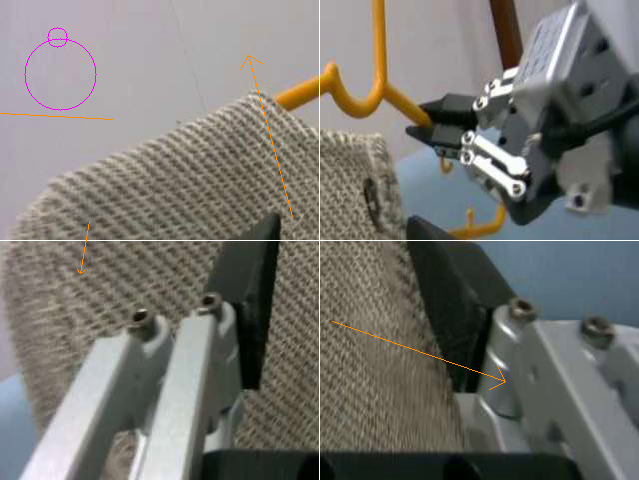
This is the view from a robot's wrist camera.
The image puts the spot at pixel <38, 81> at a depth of 22.6 inches.
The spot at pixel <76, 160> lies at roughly 24.3 inches from the camera.
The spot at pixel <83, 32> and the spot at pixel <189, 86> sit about 7.6 inches from each other.
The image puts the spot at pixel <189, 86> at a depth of 26.5 inches.
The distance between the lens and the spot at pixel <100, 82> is 24.1 inches.
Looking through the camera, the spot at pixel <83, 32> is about 23.4 inches away.
